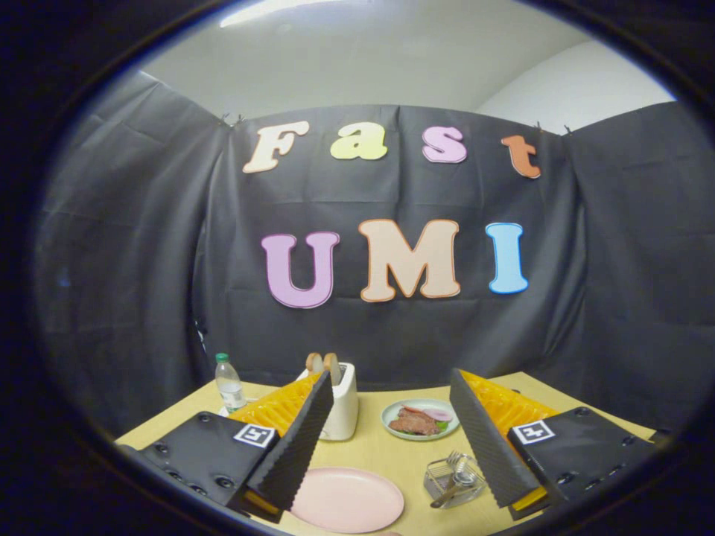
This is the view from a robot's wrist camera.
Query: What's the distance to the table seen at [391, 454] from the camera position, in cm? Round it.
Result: It's roughly 36 centimetres from the lens.
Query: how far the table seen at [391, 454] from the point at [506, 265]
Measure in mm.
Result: Straight line: 800 millimetres.
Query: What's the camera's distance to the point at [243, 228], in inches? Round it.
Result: The camera is 35 inches from the point at [243, 228].
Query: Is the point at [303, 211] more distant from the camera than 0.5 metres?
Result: yep
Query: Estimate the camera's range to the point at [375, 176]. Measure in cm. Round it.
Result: I'd say 86 centimetres.
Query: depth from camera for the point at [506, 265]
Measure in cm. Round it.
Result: It's roughly 78 centimetres from the lens.
